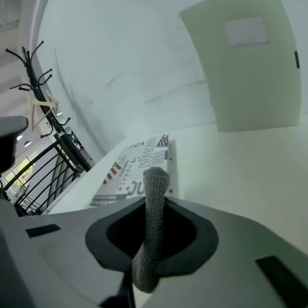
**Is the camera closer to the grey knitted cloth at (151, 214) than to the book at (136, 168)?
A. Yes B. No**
A. Yes

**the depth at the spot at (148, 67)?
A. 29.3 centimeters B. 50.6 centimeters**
A. 29.3 centimeters

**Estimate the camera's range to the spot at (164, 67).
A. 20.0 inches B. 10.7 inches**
B. 10.7 inches

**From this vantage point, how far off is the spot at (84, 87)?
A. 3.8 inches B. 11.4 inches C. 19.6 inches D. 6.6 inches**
C. 19.6 inches

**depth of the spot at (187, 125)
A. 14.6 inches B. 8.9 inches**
A. 14.6 inches

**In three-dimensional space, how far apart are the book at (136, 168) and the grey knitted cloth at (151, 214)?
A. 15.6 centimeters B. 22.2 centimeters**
A. 15.6 centimeters

